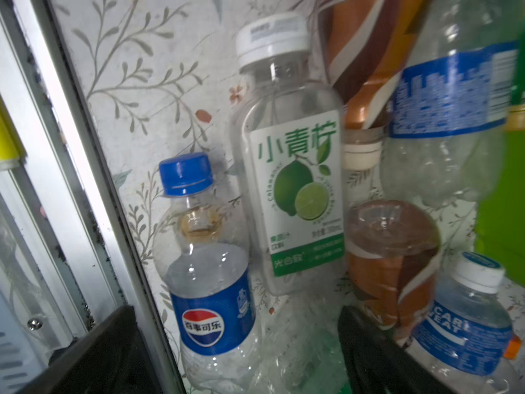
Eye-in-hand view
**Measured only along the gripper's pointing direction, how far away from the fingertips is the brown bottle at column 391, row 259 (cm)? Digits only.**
4

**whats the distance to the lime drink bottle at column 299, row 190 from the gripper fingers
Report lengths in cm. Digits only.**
7

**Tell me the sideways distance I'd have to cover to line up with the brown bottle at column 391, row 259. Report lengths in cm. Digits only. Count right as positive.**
10

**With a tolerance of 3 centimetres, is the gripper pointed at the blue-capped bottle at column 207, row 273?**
Yes.

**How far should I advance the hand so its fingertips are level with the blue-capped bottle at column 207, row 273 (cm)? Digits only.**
3

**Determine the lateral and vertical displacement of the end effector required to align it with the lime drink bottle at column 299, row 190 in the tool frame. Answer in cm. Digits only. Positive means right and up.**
(4, 3)

